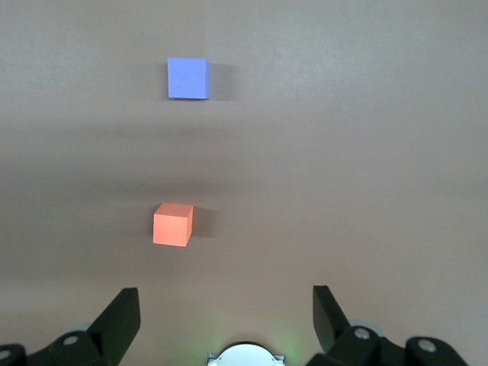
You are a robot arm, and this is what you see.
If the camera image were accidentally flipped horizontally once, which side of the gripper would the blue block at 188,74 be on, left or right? Right.
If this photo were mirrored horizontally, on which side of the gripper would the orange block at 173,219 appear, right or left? Right.
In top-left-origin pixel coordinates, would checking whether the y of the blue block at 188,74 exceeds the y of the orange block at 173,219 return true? No.
